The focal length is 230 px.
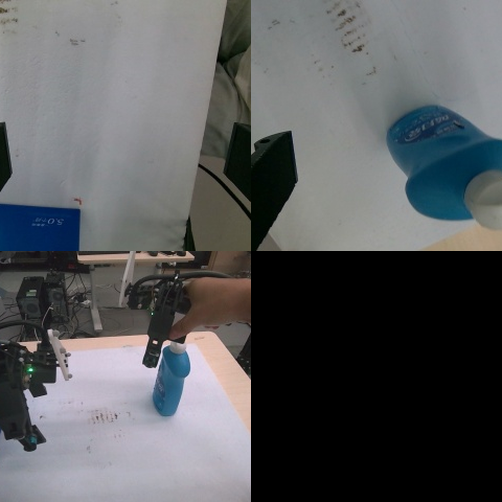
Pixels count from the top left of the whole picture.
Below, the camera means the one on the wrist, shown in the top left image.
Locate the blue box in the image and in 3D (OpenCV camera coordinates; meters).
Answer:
(33,231), at (-0.096, 0.111, 0.227)

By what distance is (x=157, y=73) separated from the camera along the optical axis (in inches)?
10.42

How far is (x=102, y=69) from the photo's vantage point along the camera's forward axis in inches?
9.94

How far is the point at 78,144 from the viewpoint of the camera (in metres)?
0.264

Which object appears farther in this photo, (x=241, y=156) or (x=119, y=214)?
(x=119, y=214)

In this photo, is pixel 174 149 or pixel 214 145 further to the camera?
pixel 214 145

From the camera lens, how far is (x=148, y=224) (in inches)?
11.83

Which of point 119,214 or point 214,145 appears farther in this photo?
point 214,145

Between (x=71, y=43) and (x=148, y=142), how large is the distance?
0.144 m

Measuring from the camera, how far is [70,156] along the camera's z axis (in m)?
0.265

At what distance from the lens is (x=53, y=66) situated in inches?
9.53

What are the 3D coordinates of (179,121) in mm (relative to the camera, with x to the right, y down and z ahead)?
(63, -4, 281)

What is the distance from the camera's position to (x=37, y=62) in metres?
0.238

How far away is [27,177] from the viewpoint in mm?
260

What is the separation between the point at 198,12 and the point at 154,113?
121 mm

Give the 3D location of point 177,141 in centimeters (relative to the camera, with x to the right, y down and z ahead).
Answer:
(6.1, 2.0, 28.5)

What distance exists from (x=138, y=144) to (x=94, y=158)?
5.5cm

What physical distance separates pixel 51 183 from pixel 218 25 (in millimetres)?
265
